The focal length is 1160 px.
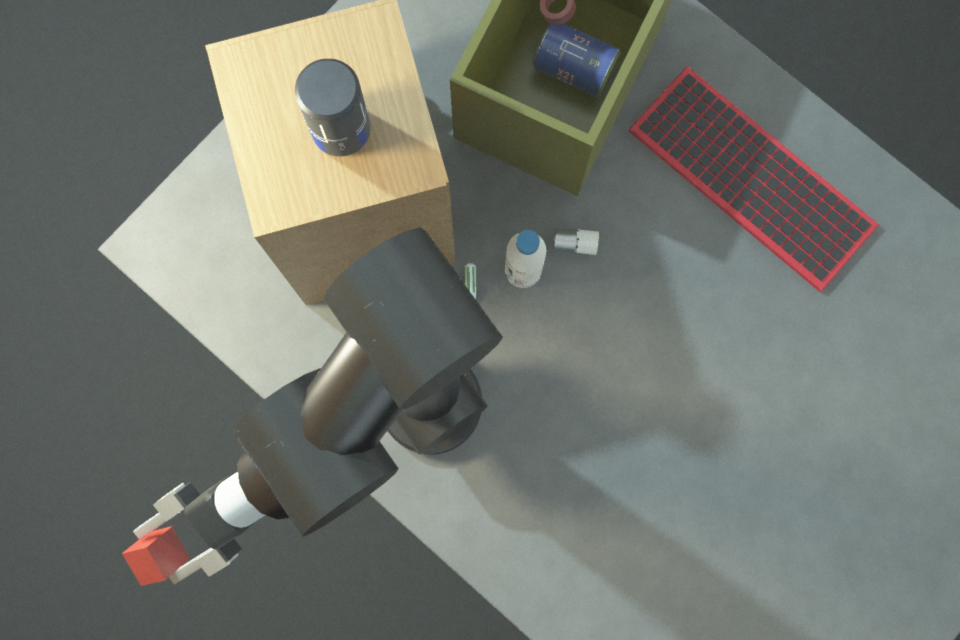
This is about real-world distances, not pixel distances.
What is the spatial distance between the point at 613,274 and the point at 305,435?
722 mm

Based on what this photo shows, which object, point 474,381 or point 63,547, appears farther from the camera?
point 63,547

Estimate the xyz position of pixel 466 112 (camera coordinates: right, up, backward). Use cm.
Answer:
(-1.8, 27.8, -155.2)

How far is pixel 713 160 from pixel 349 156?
24.31 inches

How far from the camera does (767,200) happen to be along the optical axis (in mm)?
1653

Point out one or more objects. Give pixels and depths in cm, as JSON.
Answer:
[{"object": "keyboard", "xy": [753, 178], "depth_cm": 165.5}, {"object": "can", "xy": [333, 106], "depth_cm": 115.9}]

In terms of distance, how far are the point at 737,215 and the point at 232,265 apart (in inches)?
28.44

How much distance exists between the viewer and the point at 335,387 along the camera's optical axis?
1.012 m

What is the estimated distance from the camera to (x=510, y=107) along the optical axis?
57.50 inches

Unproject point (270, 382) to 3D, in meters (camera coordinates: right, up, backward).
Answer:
(-0.293, -0.087, -1.618)

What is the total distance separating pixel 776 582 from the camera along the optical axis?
61.81 inches

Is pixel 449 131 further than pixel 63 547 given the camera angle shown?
No

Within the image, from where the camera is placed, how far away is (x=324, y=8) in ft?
8.723

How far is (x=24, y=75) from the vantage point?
2.628m

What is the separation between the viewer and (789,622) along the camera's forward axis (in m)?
1.561

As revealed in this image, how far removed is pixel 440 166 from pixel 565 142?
0.265m

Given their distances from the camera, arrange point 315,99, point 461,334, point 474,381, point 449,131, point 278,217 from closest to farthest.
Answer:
point 461,334
point 315,99
point 278,217
point 474,381
point 449,131

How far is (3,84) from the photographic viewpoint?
8.610ft
